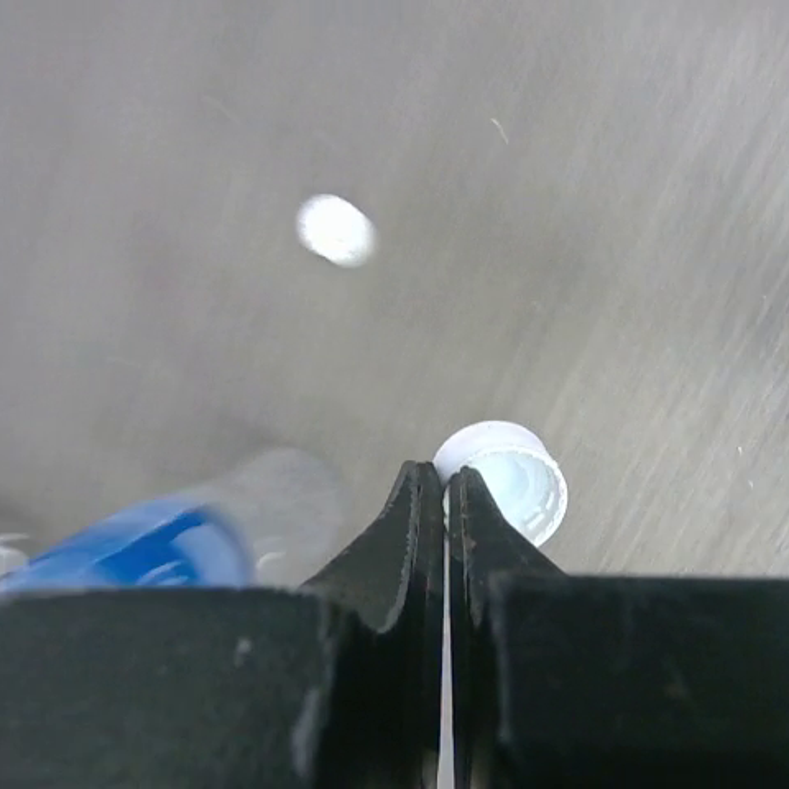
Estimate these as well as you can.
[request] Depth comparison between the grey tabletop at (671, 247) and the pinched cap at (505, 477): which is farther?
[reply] grey tabletop
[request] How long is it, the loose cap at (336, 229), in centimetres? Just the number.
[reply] 4.7
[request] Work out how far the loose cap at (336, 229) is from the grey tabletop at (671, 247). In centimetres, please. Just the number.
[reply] 17.3
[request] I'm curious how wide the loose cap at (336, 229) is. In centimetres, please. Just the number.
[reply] 3.1
